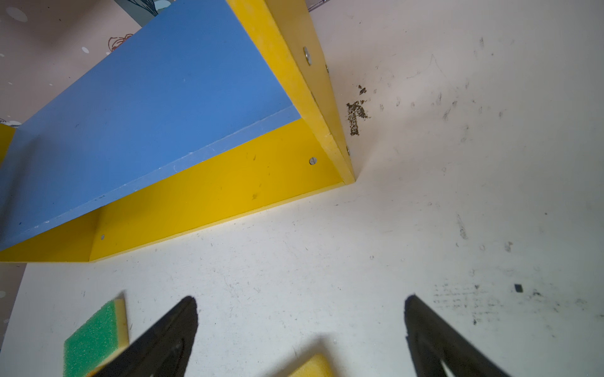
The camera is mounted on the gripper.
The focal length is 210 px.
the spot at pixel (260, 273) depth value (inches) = 10.2
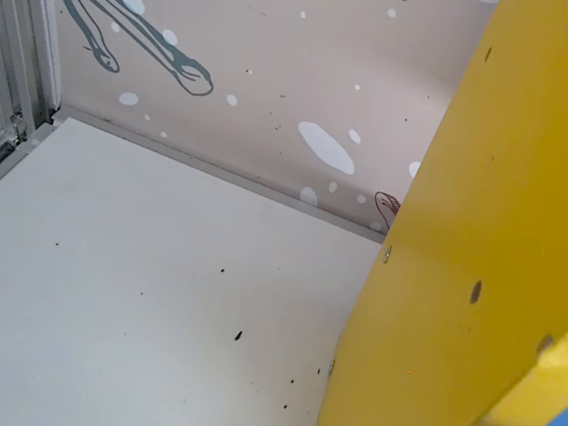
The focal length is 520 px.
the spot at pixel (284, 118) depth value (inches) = 20.0
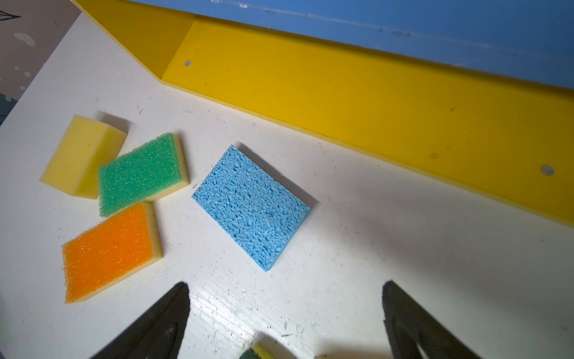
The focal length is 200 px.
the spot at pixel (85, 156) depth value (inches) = 10.7
